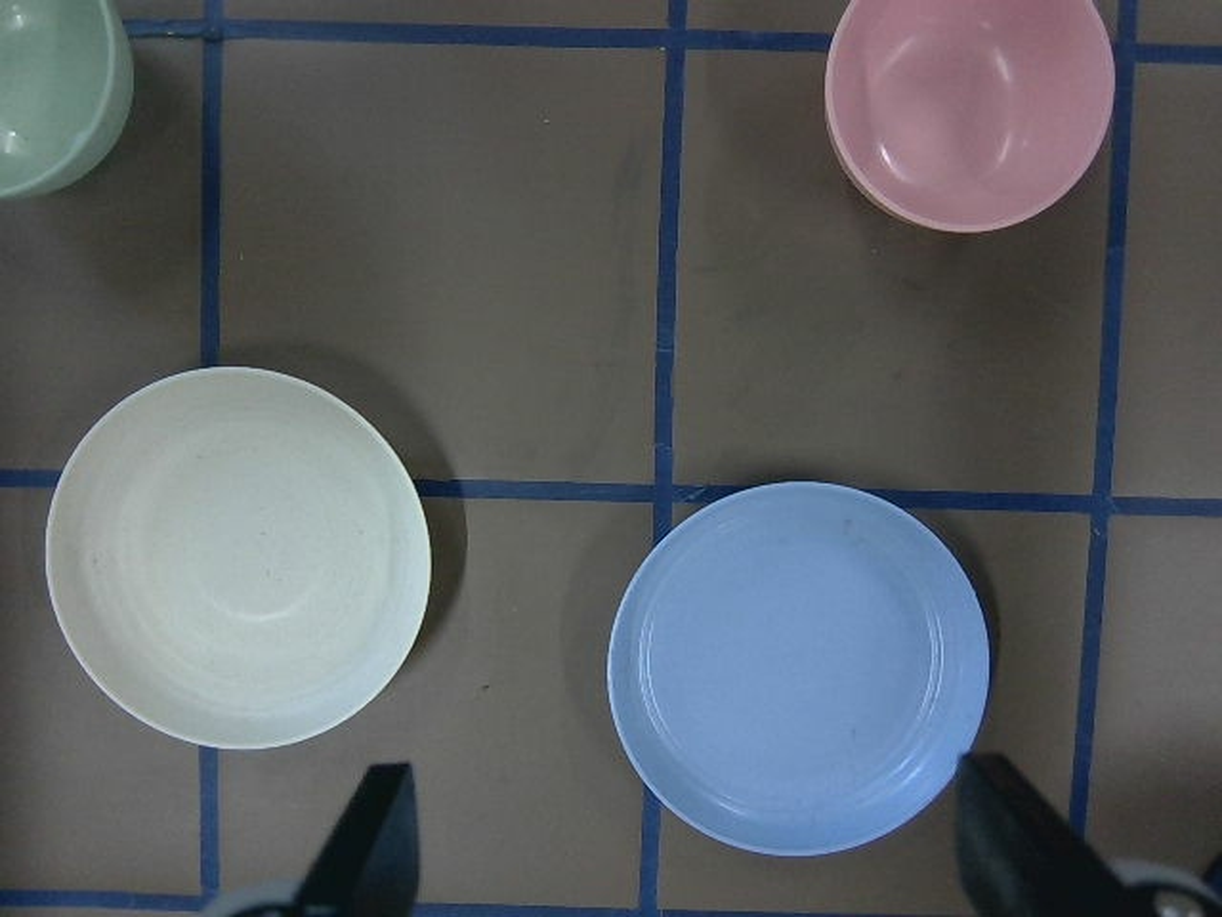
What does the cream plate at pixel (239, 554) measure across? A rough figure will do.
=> 20 centimeters
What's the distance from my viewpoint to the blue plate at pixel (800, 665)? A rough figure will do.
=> 49 centimeters
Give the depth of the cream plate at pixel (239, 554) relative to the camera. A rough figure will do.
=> 48 centimeters
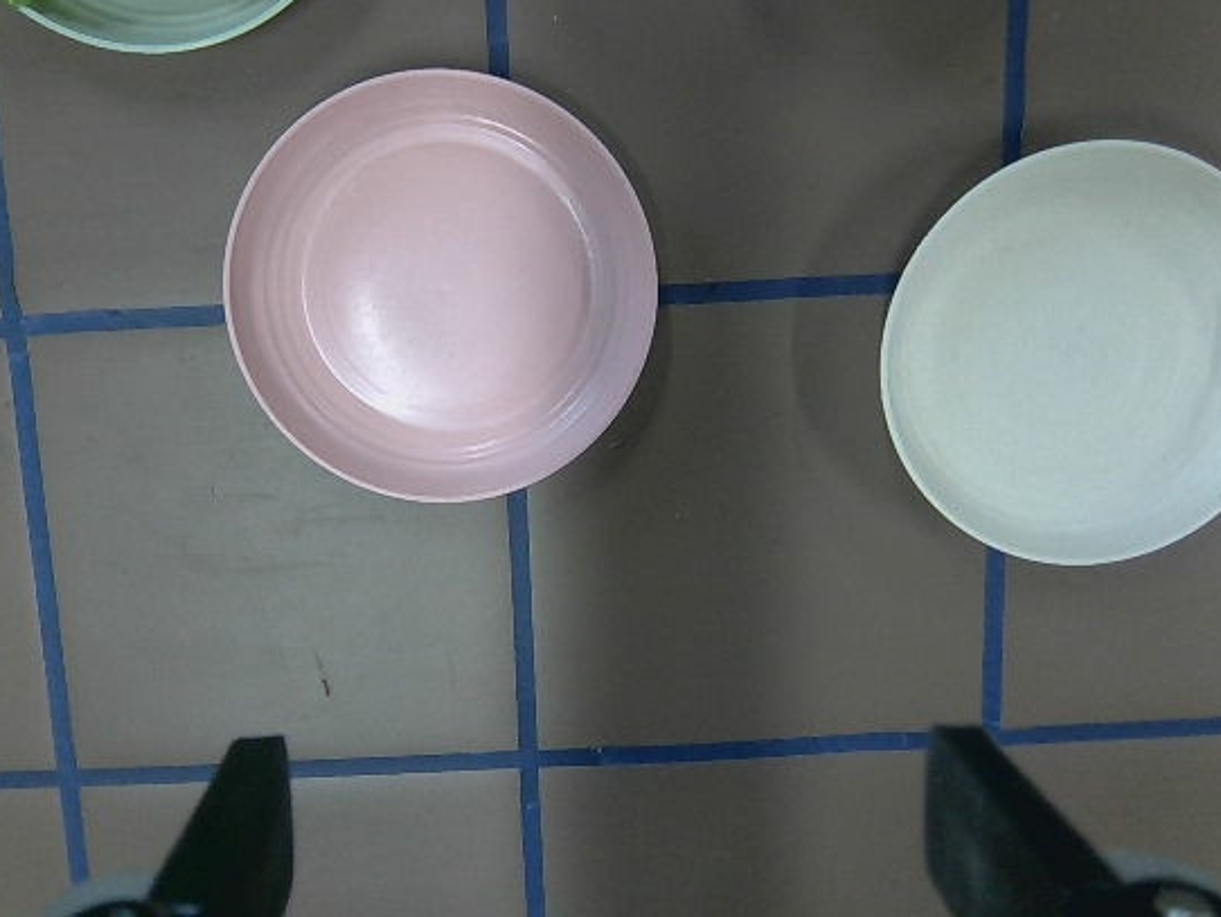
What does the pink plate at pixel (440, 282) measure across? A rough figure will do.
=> 21 centimeters
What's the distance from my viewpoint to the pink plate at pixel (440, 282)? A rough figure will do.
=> 51 centimeters
